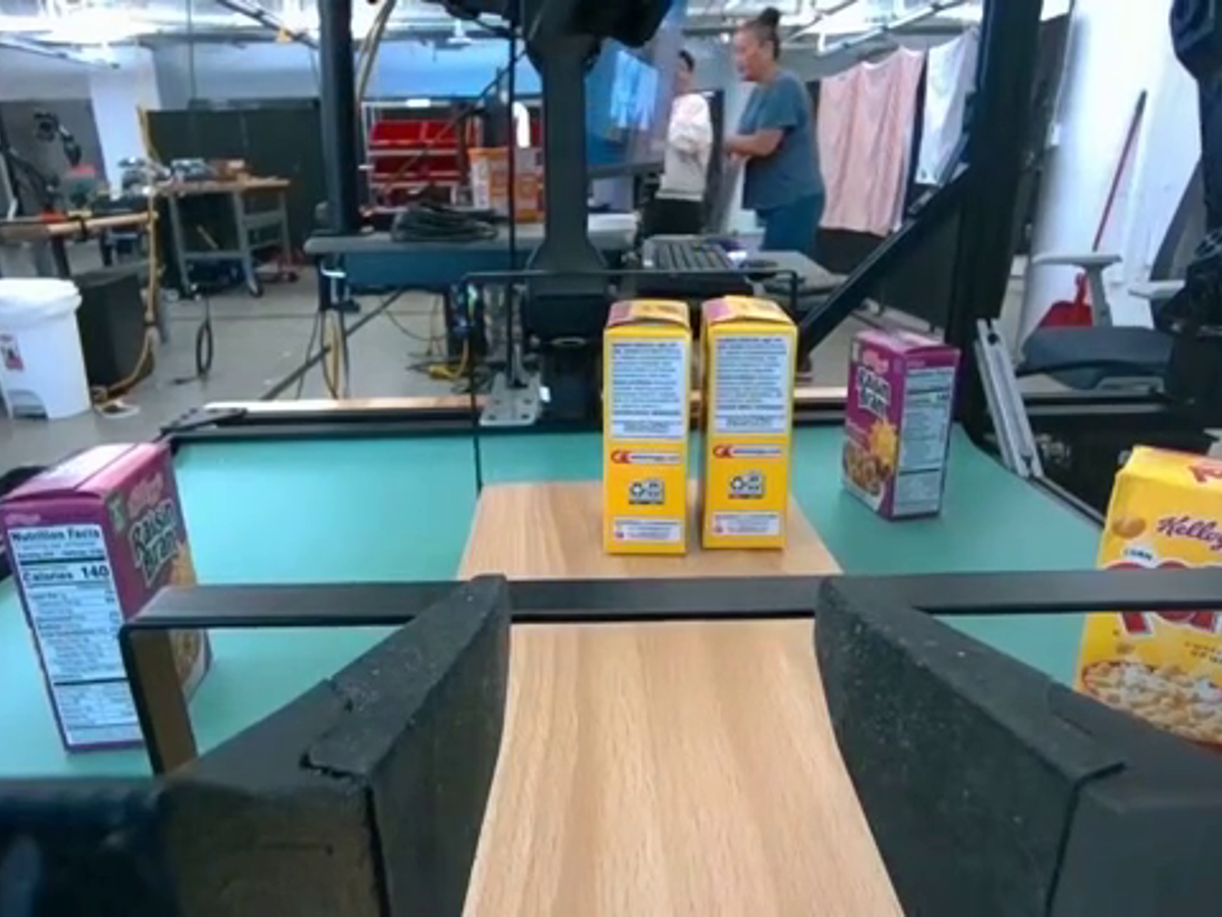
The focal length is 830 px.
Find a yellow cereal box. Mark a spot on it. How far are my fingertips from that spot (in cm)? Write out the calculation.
Where the fingertips would meet: at (667, 611), depth: about 11.0 cm
Yellow cereal box: at (647, 327), depth: about 41.1 cm
Ahead = object depth - fingertip depth = 41.1 - 11.0 = 30.1 cm
Right of the fingertips: about 1.8 cm
Down from the fingertips: about -8.8 cm
Total distance = sqrt(ahead^2 + right^2 + down^2) = sqrt(30.1^2 + 1.8^2 + (-8.8)^2) = 31.4 cm
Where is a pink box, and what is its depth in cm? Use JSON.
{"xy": [92, 526], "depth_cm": 33.3}
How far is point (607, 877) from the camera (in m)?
0.250
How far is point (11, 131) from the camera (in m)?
3.985
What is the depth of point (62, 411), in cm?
365.0
